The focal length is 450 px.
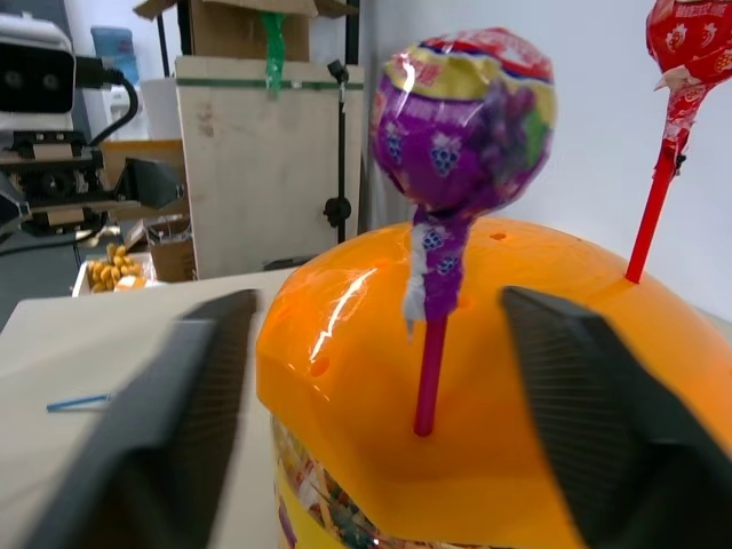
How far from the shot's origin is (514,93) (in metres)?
0.063

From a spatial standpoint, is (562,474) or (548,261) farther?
(548,261)

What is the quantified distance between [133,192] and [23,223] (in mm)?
56

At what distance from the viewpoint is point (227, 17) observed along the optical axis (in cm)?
89.7

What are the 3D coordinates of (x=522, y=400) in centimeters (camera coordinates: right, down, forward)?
(3.5, 2.8, 9.7)

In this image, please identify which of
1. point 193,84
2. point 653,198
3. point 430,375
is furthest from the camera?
point 193,84

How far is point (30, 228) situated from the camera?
23.6 cm

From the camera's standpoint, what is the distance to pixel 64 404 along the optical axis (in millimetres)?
399

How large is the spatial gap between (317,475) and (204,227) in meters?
0.979

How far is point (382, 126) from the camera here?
0.068 metres

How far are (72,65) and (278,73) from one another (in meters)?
0.746

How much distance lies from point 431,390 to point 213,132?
0.971 meters

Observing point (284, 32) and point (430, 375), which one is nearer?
point (430, 375)

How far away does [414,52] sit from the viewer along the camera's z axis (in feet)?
0.219

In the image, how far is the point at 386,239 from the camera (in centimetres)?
17.2

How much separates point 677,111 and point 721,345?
65mm

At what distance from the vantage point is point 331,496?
0.119 m

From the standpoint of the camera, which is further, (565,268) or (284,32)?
(284,32)

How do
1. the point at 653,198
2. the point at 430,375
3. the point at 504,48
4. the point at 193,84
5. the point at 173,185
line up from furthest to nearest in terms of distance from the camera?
the point at 193,84, the point at 173,185, the point at 653,198, the point at 430,375, the point at 504,48

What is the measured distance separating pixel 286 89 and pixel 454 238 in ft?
3.231

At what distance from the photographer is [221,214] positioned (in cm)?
102.6

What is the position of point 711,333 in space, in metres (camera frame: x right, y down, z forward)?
(0.100, 0.017, 0.126)

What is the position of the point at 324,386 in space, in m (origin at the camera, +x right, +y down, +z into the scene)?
(-0.009, 0.029, 0.114)
